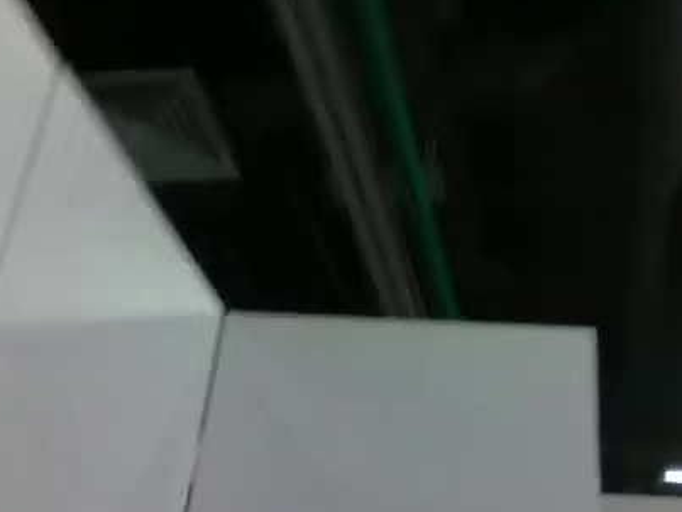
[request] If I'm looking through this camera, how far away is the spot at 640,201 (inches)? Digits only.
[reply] 135.1
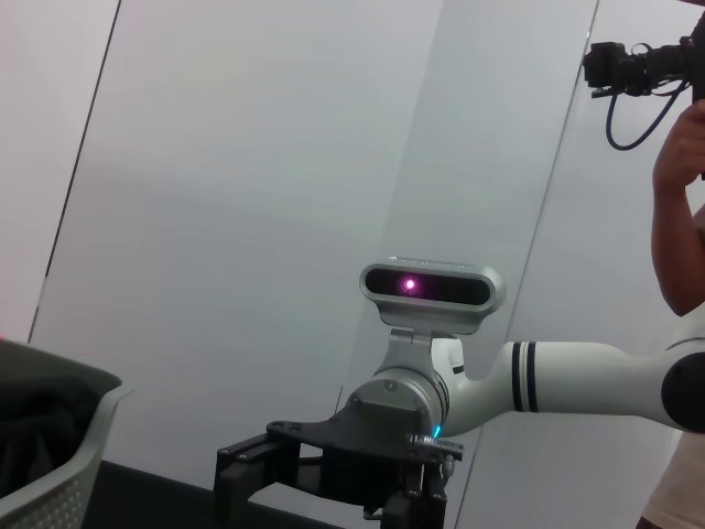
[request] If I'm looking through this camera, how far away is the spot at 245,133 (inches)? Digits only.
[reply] 34.0
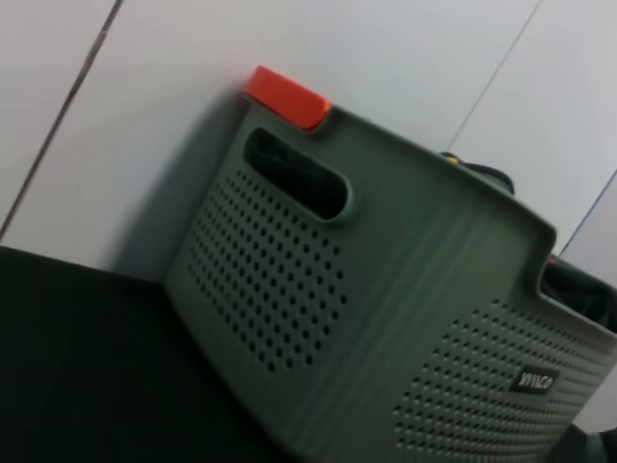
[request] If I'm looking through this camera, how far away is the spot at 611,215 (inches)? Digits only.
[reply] 35.4
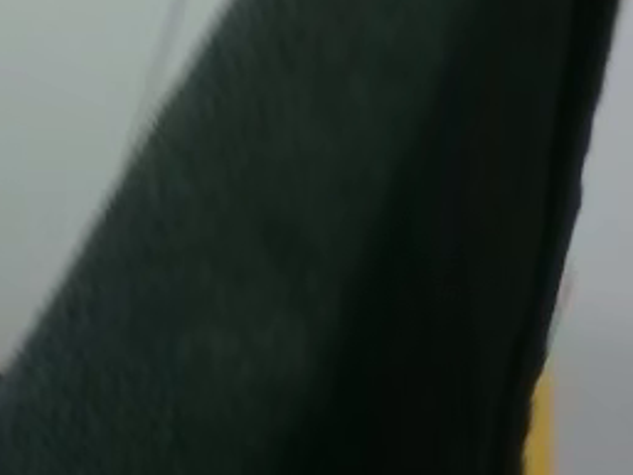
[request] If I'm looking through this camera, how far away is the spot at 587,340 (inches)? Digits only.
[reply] 36.7
